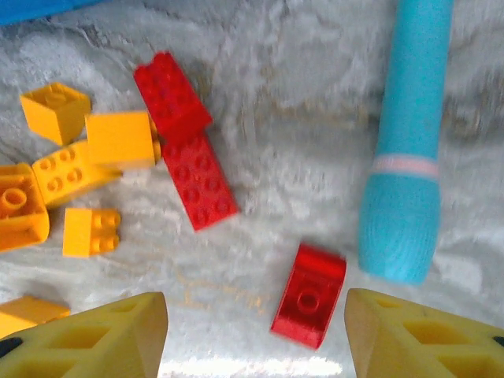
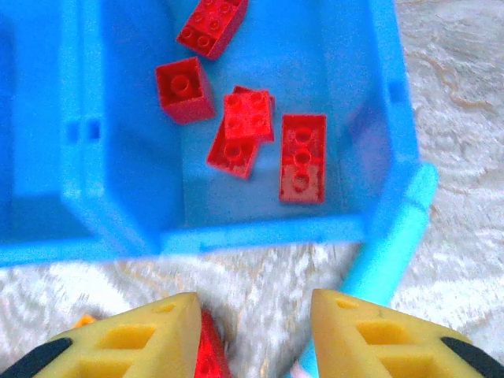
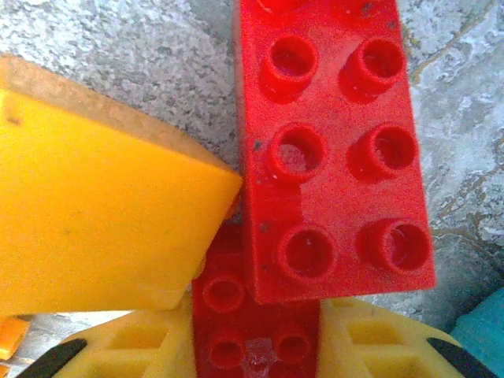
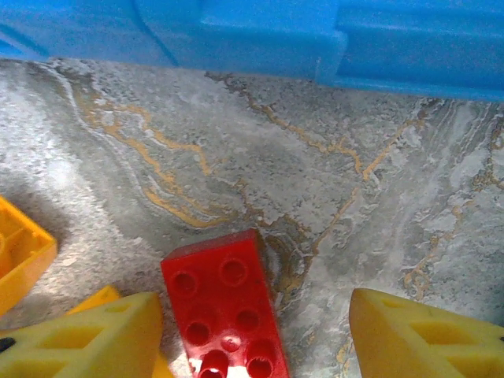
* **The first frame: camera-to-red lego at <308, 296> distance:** 19 centimetres
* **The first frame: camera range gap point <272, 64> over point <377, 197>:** 5 centimetres
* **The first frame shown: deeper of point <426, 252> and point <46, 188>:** point <46, 188>
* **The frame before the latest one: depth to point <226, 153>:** 8 centimetres
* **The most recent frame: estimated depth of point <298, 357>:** 12 centimetres
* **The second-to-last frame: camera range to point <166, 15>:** 7 centimetres
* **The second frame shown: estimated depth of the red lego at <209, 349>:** 21 centimetres
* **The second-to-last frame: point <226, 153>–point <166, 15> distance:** 4 centimetres
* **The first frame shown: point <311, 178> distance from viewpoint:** 21 centimetres
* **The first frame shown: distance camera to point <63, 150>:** 22 centimetres
